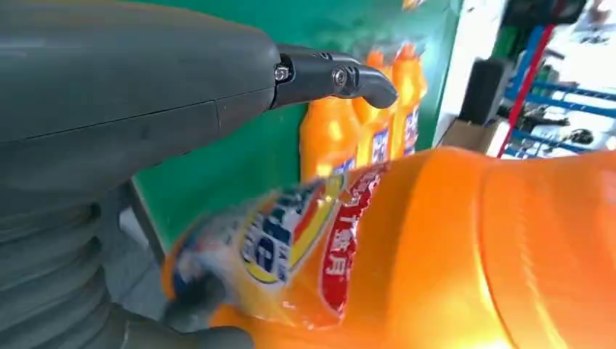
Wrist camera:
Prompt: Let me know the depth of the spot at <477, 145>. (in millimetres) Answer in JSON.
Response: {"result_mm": 841}

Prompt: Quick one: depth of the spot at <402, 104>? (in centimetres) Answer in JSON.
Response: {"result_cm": 46.5}

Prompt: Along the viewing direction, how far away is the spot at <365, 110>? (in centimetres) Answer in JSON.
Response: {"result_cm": 38.6}

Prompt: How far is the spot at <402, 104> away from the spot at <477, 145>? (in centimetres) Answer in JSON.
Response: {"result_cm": 49.0}

